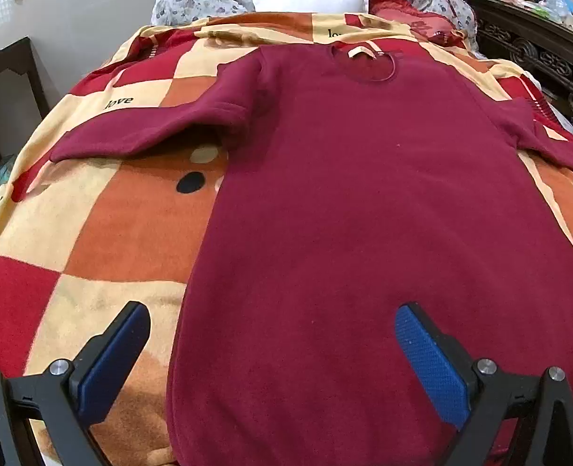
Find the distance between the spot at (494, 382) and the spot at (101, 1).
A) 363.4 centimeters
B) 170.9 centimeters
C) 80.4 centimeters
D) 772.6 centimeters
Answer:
B
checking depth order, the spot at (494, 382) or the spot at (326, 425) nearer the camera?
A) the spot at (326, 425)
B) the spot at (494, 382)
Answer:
B
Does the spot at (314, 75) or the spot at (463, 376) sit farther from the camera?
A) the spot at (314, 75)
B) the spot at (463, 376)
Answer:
A
